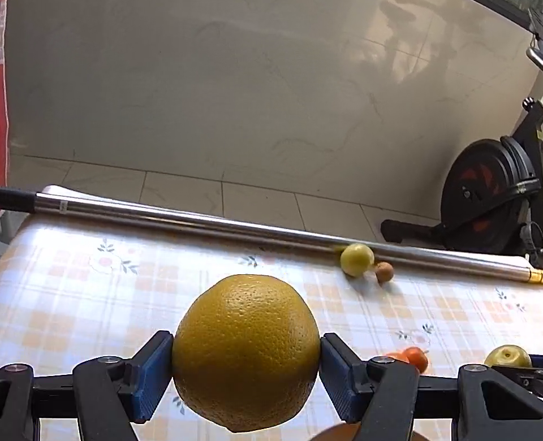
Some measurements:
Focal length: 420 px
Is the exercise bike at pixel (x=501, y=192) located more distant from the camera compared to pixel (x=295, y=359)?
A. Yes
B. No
A
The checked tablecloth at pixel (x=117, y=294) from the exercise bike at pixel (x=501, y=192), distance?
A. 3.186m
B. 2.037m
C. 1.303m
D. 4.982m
C
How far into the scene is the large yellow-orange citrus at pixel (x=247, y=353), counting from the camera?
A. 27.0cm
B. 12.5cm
B
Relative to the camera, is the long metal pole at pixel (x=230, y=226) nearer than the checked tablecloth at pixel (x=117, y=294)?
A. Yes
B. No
B
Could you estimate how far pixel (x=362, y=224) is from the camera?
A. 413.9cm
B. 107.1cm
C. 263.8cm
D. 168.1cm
D
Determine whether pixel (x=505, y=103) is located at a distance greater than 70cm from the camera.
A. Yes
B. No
A
